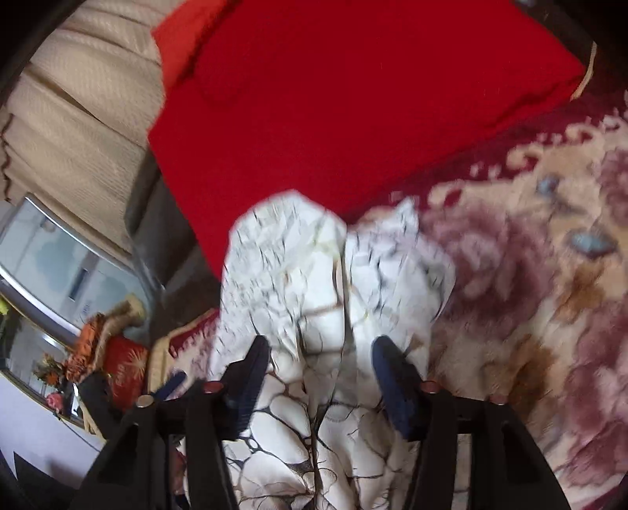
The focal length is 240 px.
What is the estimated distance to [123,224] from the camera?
891 millimetres

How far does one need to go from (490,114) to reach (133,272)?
1.54 m

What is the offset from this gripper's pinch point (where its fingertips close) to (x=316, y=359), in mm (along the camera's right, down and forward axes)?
(-2, 14, 13)

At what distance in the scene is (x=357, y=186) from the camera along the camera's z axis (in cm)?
33.9

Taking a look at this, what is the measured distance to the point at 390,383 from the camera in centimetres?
8.4

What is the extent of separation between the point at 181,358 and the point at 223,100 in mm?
686

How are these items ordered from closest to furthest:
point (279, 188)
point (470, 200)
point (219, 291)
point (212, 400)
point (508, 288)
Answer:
point (212, 400)
point (508, 288)
point (470, 200)
point (279, 188)
point (219, 291)

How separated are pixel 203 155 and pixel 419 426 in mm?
556

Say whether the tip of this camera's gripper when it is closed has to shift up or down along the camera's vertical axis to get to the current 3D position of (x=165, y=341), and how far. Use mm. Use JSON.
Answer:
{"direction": "down", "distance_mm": 209}

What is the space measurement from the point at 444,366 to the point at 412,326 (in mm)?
42

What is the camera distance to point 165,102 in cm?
41.3

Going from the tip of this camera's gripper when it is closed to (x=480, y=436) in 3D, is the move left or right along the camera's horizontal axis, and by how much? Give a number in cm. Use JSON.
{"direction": "right", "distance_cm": 5.3}

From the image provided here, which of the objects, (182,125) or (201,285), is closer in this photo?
(182,125)

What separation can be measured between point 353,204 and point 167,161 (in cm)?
48.1

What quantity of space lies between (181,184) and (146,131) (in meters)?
0.44

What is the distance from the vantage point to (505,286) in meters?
0.13

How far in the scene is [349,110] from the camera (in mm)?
295

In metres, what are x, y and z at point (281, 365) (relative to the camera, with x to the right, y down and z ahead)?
(-0.023, 0.056, 0.144)

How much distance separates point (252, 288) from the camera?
0.24m

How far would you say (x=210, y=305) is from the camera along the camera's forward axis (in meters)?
0.62

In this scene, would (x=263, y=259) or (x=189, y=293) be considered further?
(x=189, y=293)

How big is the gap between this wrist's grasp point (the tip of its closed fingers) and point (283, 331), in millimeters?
39

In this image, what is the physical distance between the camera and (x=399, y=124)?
0.27 metres

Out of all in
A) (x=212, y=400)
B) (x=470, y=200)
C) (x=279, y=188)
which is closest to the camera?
(x=212, y=400)

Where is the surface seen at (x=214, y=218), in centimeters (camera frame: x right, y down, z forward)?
(-22.1, -12.2, 47.4)

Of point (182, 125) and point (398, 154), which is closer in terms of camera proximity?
point (398, 154)

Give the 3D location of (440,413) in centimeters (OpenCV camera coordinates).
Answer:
(3.9, 4.4, 6.1)
